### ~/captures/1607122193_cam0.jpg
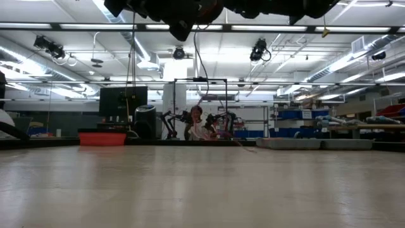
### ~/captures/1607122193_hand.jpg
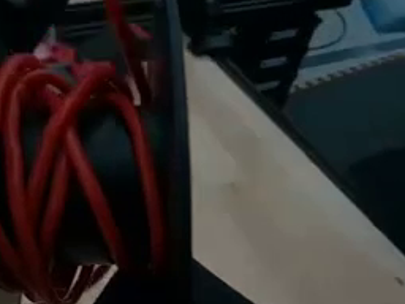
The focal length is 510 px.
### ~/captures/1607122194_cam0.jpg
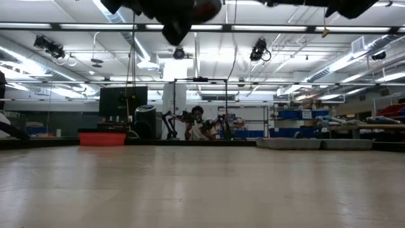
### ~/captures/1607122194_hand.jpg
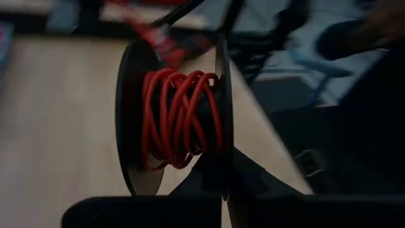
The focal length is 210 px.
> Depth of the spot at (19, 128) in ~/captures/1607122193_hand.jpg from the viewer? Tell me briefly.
Looks like 9.7 cm.
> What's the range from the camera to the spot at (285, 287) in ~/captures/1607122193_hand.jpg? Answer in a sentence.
The camera is 40.9 cm from the spot at (285, 287) in ~/captures/1607122193_hand.jpg.
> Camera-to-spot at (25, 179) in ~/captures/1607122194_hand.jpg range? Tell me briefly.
27.0 cm or so.
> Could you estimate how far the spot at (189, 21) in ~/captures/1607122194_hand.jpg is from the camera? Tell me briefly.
Looks like 66.6 cm.
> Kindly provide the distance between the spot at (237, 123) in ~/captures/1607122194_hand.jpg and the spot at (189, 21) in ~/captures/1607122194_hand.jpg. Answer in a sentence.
It comes to 40.8 cm.
